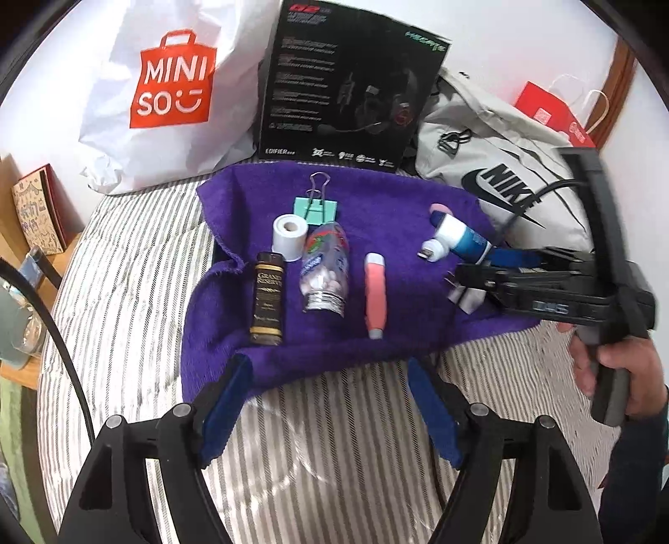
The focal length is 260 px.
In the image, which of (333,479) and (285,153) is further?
(285,153)

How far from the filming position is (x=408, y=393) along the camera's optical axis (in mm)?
186

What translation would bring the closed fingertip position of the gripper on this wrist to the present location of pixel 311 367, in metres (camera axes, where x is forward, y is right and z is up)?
(0.033, -0.012, -0.016)

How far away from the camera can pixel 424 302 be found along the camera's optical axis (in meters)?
0.232

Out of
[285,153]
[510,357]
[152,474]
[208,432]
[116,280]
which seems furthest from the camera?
[285,153]

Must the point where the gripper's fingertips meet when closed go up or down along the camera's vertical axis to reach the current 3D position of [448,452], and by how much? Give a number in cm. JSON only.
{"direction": "down", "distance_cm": 1.7}

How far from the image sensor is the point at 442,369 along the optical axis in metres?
0.203

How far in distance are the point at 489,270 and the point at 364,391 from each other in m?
0.131

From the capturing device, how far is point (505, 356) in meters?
0.224

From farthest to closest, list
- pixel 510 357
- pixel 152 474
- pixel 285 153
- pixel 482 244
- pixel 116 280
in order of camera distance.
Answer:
pixel 285 153 → pixel 482 244 → pixel 510 357 → pixel 116 280 → pixel 152 474

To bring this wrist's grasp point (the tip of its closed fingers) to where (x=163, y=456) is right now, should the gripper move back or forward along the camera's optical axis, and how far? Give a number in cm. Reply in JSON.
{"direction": "back", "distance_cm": 8.2}

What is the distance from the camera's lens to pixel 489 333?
0.202 m

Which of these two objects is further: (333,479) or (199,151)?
(199,151)

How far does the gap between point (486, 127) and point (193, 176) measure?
0.406 meters

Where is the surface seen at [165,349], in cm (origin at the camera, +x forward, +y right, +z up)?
(16.4, -12.6, -4.5)

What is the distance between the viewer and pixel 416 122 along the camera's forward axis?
28.9cm

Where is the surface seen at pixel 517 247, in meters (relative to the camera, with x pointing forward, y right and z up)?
(0.320, 0.293, 0.068)

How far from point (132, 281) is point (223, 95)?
200mm

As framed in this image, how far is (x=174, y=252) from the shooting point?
0.690 ft

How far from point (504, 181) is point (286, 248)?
0.316m

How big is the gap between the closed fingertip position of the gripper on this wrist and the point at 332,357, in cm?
2.8

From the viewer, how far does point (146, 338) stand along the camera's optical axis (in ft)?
0.536

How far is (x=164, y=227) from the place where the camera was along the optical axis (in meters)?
0.223

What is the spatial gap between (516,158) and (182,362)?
451mm

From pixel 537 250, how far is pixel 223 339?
27.2 cm

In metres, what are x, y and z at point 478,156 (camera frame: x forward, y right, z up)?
(0.288, 0.214, 0.193)

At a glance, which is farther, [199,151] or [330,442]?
[199,151]
